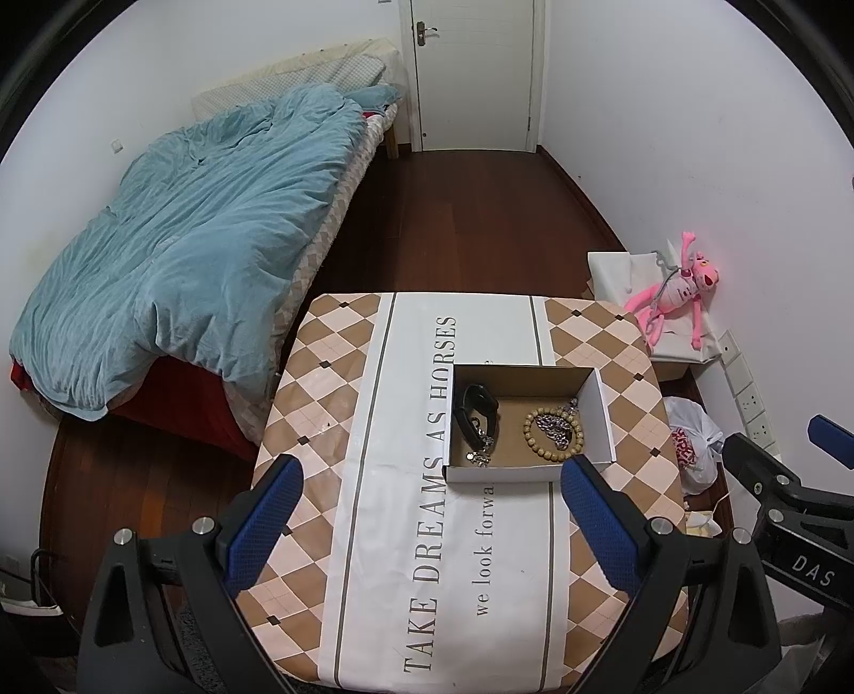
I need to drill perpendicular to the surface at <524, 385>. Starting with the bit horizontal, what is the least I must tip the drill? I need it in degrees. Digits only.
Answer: 2
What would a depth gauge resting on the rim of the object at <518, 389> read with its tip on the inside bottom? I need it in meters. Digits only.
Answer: 0.069
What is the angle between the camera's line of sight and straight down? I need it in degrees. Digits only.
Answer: 38
